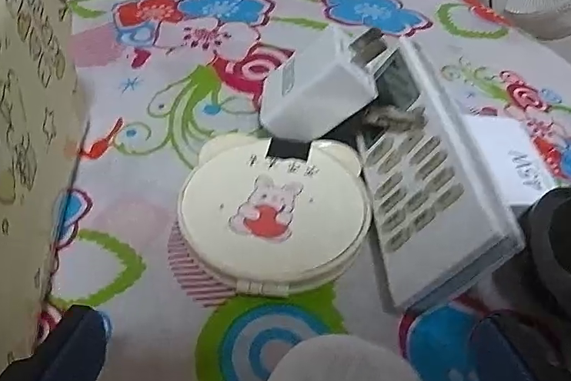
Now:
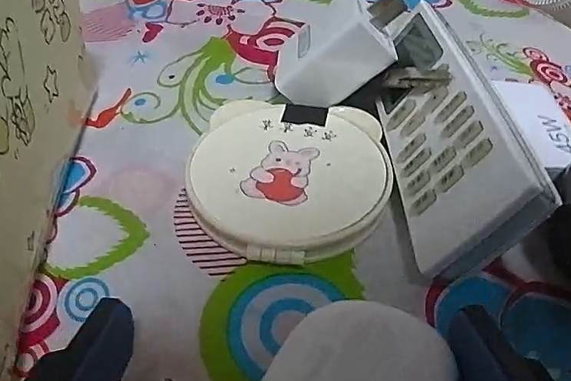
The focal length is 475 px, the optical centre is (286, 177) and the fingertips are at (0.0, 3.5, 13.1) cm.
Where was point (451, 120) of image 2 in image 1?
[425, 163]
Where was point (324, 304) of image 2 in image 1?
[307, 336]
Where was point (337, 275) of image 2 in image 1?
[319, 306]
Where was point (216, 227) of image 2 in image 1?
[207, 261]
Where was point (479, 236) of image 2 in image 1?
[448, 274]
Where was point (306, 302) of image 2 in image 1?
[291, 332]
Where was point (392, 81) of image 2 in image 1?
[372, 118]
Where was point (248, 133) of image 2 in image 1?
[235, 169]
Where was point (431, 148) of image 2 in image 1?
[406, 188]
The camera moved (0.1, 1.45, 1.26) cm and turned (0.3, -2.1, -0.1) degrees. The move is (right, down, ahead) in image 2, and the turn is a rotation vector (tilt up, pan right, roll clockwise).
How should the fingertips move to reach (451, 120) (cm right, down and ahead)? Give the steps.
In image 1: (425, 163)
Lens distortion: small
Corrected for the turn = (425, 163) rotated by (-0.3, 2.1, 0.1) degrees = (444, 166)
Shift in y = 166 - 120 = 46 px
Pixels from centre = 166 - 177 = -11 px
Depth = (focal length * move down - pixels from centre * move ahead) / shift = (475 * 1.45 - (-11) * 1.26) / 46 = (688.75 - (-13.86)) / 46 = 702.61 / 46 = 15.3 cm
Right of the camera ~ 5.6 cm
Down from the camera ~ -1.9 cm
Offset = (right, down, depth) - fingertips = (5.6, -1.9, 15.3) - (0.0, 3.5, 13.1) = (5.6, -5.4, 2.2) cm
Between the fingers? no
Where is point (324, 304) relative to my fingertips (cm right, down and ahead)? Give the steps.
In image 1: (307, 336)
Lens distortion: too large to triangulate
Depth ~ 13.6 cm
Right of the camera = (x - centre x) * depth / focal length = (324 - 286) * 13.6 / 475 = 1.1 cm
Down from the camera = (y - centre y) * depth / focal length = (304 - 177) * 13.6 / 475 = 3.6 cm
Offset = (right, down, depth) - fingertips = (1.1, 3.6, 13.6) - (0.0, 3.5, 13.1) = (1.1, 0.1, 0.5) cm
Between the fingers? yes
